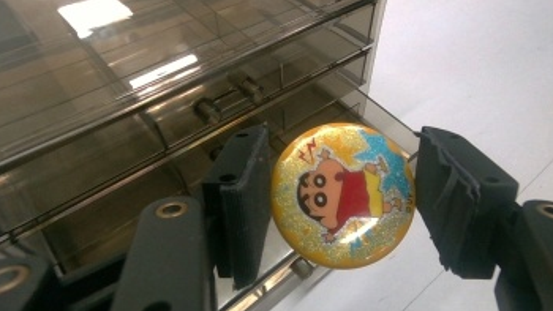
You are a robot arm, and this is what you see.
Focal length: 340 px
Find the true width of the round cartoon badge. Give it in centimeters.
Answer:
4.5 cm.
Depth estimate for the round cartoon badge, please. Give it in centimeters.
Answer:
10.5 cm.
